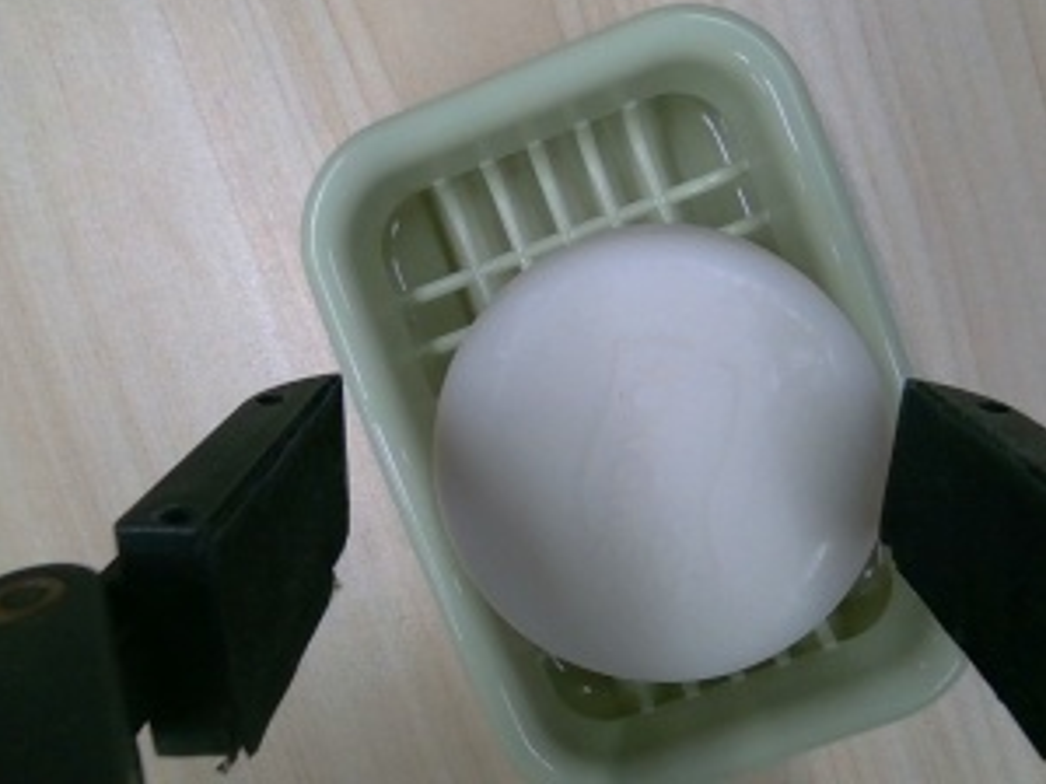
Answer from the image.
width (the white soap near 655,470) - 58 mm
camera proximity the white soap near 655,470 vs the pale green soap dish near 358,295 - The white soap
